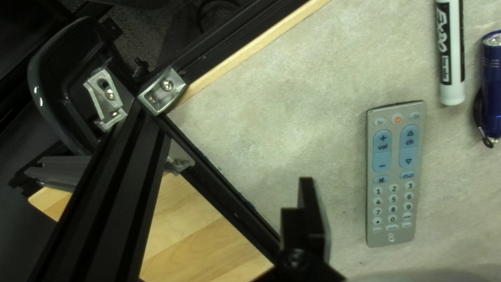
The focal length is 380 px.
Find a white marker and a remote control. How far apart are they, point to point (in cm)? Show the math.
White marker: pixel (454, 83), depth ≈ 29.5 cm
Remote control: pixel (394, 120), depth ≈ 30.8 cm
Offset across the image ≈ 5.0 cm
Depth offset = 30.8 − 29.5 = 1.3 cm
Distance = √(offset across the image² + depth offset²) = √(5.0² + 1.3²) = 5.2 cm
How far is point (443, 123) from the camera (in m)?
0.34
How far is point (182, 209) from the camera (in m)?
0.37
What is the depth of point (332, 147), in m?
0.34
